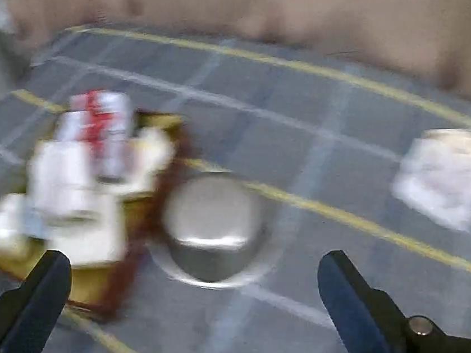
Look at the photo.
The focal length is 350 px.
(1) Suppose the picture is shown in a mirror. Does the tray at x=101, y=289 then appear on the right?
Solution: yes
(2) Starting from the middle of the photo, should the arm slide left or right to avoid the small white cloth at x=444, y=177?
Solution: left
